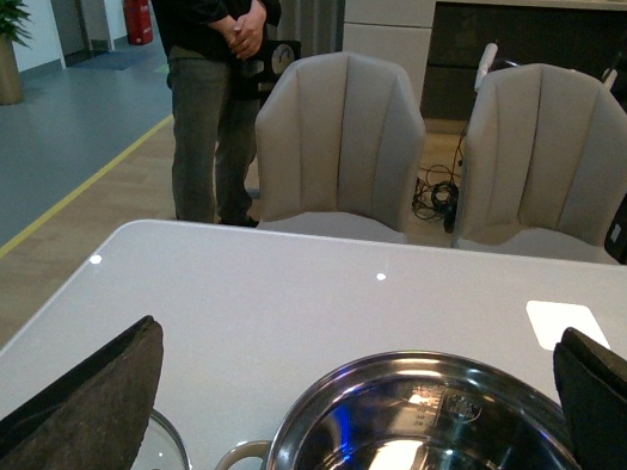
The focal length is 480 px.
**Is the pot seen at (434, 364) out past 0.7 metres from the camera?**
Nope

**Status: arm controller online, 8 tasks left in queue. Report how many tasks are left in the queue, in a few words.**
8 tasks

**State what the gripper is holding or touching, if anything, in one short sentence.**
The gripper is not holding anything.

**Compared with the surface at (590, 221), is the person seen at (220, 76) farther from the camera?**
Yep

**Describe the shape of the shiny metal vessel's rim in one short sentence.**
The rim is round.

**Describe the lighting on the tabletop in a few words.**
Indoor light with small bright reflections

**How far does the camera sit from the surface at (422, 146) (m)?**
1.30

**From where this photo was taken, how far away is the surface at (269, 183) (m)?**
1.42

